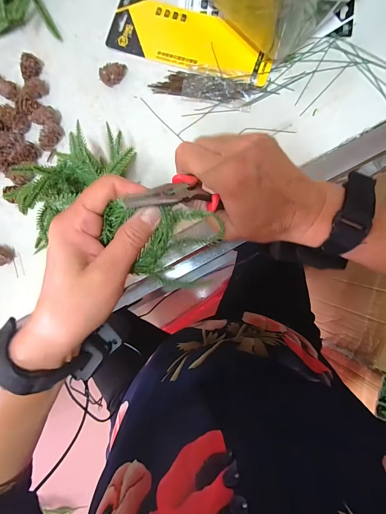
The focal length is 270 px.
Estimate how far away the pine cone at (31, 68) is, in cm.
36.6
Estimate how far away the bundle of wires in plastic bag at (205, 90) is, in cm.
34.0
